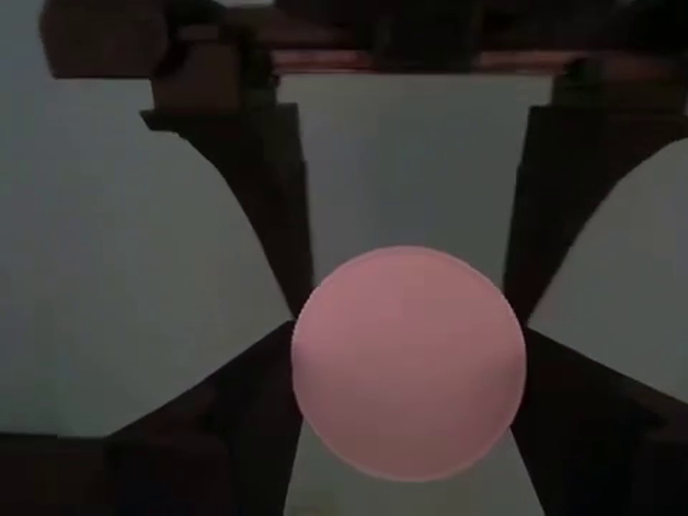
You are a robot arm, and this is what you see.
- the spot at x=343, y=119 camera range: 24.1 centimeters.
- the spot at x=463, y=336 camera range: 8.9 centimeters.
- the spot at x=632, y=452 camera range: 5.8 centimeters.
